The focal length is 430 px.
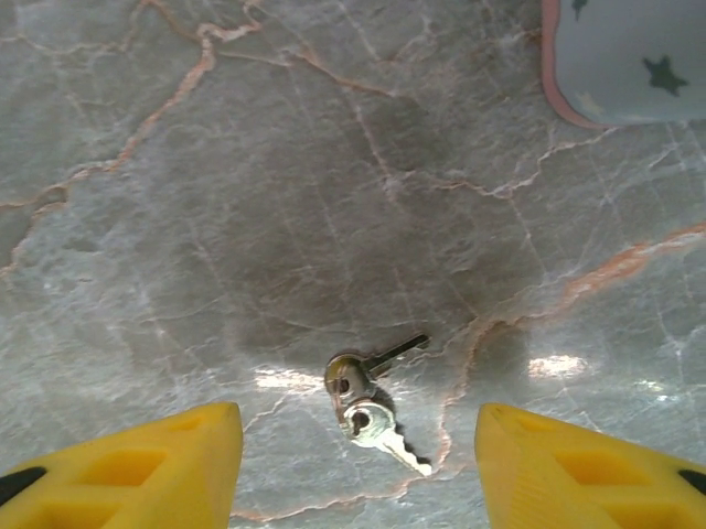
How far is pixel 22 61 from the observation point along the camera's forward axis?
103mm

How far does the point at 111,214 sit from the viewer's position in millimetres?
110

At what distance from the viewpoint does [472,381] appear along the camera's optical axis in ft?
0.36

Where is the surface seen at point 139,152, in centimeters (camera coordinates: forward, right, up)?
(10.6, -5.4, 2.7)

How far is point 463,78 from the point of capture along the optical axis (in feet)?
0.31

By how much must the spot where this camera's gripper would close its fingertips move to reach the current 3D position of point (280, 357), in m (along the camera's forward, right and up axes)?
(0.022, -0.021, 0.009)

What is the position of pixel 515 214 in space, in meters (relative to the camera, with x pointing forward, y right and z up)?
(0.100, 0.037, 0.011)

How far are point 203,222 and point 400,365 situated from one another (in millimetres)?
62

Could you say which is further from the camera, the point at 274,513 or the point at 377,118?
the point at 274,513

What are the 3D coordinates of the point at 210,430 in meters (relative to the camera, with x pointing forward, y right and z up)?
(0.077, -0.026, -0.030)

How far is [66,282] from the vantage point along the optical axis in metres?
0.12

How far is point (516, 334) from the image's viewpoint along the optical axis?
106 millimetres

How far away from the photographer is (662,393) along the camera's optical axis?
10.6 cm

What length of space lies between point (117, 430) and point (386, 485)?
0.08 m

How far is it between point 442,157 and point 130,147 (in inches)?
2.99

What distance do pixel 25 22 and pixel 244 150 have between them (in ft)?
0.19

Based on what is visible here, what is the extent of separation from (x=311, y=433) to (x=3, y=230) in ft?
0.33

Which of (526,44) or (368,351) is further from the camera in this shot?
(368,351)

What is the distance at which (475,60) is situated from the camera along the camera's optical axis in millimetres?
93

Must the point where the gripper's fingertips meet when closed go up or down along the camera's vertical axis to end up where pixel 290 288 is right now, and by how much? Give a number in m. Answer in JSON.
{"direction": "up", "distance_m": 0.028}

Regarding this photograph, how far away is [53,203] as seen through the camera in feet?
0.36

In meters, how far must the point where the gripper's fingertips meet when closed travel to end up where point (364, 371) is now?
0.02

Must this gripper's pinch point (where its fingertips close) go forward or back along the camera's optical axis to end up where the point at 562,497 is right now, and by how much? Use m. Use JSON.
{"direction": "back", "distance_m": 0.036}
